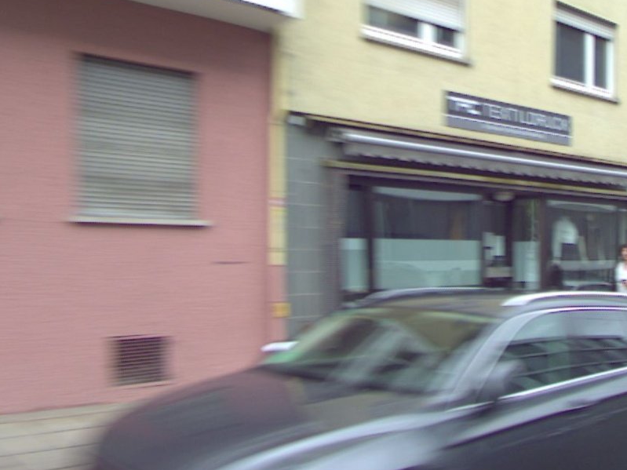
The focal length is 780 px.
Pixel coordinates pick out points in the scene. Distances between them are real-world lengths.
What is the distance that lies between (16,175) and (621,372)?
5.31m

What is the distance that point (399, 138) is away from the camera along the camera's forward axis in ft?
31.7

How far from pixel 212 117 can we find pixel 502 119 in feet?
15.8

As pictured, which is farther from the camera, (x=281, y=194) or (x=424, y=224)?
(x=424, y=224)

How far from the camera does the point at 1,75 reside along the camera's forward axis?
703cm

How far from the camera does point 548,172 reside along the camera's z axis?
12.1 metres

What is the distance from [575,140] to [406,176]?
4159 mm

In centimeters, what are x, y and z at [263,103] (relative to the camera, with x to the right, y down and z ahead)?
(-54, -139, 878)

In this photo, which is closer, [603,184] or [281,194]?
[281,194]

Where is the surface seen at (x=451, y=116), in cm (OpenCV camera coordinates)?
(189, -154, 1058)

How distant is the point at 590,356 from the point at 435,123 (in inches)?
252

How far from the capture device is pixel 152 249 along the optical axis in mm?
7884

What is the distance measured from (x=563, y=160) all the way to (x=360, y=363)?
783 centimetres

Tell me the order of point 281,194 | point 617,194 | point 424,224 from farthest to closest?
point 424,224
point 617,194
point 281,194

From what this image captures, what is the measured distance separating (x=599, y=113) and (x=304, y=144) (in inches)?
247

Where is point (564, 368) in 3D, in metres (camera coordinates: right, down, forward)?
(1.42, 0.72, 4.30)

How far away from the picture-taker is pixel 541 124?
467 inches

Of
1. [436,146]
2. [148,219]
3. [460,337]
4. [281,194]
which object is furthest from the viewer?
[436,146]

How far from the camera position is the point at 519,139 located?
37.8 ft

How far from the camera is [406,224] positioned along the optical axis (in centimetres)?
1747

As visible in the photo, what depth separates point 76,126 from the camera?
753 centimetres

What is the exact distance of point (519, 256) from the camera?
1208 cm

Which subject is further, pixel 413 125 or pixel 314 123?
pixel 413 125
